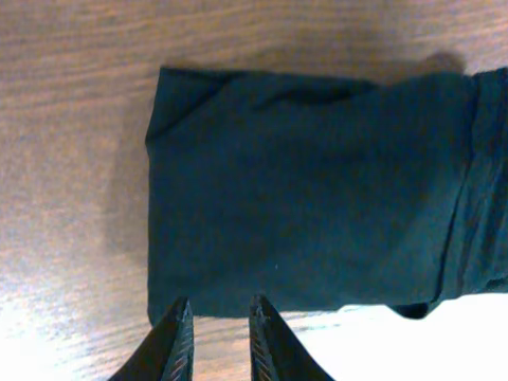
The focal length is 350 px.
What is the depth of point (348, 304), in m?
0.180
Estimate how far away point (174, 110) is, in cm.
18.4
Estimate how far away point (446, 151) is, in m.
0.179
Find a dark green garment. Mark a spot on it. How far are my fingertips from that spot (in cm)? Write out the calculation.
Where the fingertips would meet: at (220, 312), depth: about 9.5 cm
Dark green garment: at (348, 191), depth: about 17.2 cm
Forward = object depth - fingertip depth = 17.2 - 9.5 = 7.7 cm
Right of the fingertips: about 6.3 cm
Down from the fingertips: about -3.4 cm
Total distance = sqrt(forward^2 + right^2 + down^2) = sqrt(7.7^2 + 6.3^2 + (-3.4)^2) = 10.5 cm
